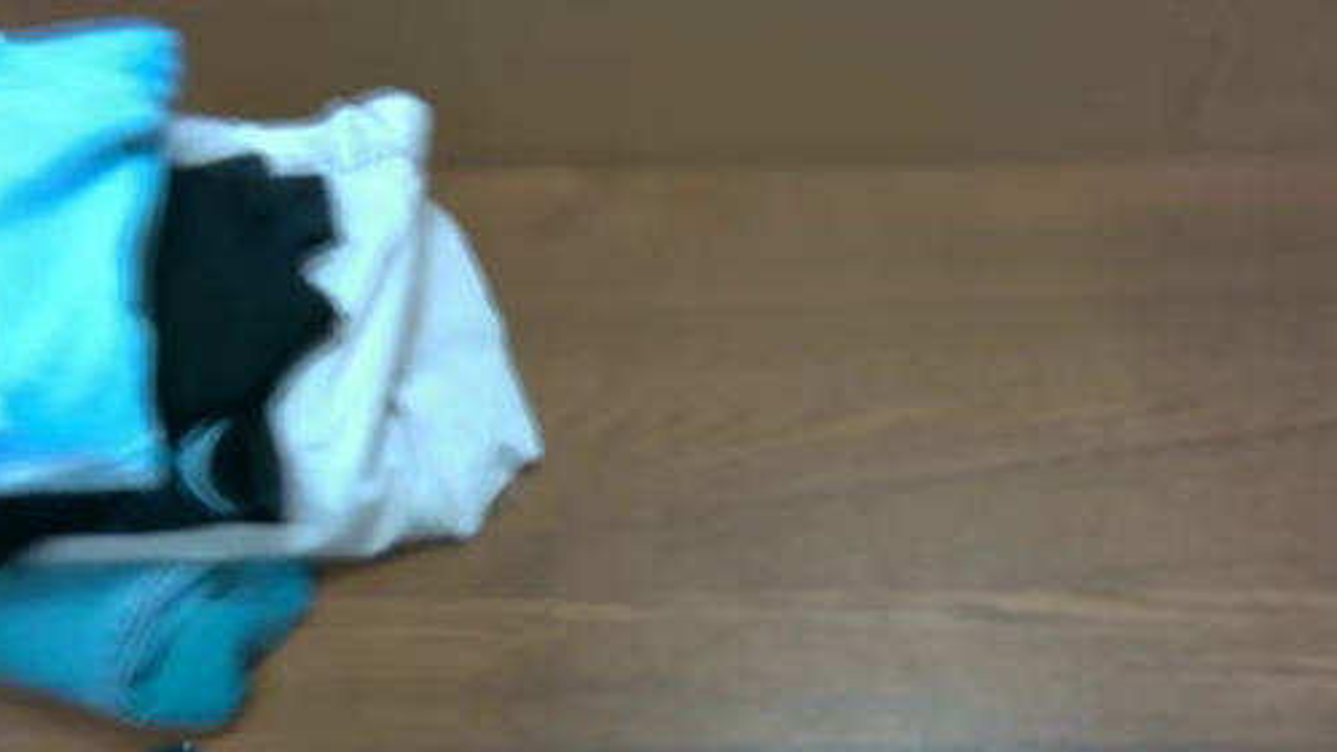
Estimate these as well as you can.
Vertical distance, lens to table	13 inches.
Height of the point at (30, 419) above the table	5 inches.
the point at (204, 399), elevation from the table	3 inches.
